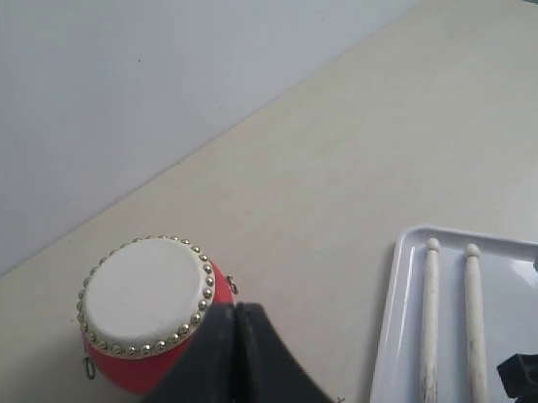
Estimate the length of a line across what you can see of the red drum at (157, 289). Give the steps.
True span ≈ 13.7 cm
Endpoints: (90, 362), (197, 247)
Apparent span = √((197 - 90)² + (362 - 247)²) = 157 px
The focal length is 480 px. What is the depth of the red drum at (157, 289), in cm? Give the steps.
Depth = focal length · true span / apparent span = 480 · 13.7 / 157 = 41.9 cm
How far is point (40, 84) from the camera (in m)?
0.513
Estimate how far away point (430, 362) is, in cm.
43.6
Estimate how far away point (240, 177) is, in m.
0.656
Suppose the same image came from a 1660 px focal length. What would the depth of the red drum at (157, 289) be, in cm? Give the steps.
Depth = focal length · true span / apparent span = 1660 · 13.7 / 157 = 144.9 cm
